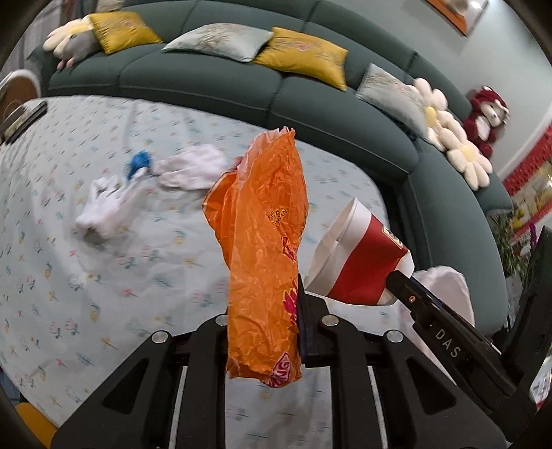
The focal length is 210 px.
How far is the floral tablecloth at (x=104, y=262) to the crumpled orange plastic bag at (x=266, y=220), in centimeters? No need to be exact. 21 cm
Given 34 cm, is the floral tablecloth at (x=104, y=262) nearer the camera than that? Yes
How far away does the white cloth at (x=193, y=169) sit from the point where this was shot, in centimeters? No need to be exact. 26 cm
How much distance separates the camera from the crumpled orange plastic bag at (x=266, y=220), in centimeters? No need to be exact. 10 cm
Which is at less depth: the blue scrap at (x=138, y=162) or point (x=237, y=379)? Point (x=237, y=379)
Point (x=188, y=83) — depth, in centimeters? No need to be exact. 62 cm
If I'm looking through this camera, how far away is point (x=137, y=207), in centimeters? No need to be exact. 23 cm
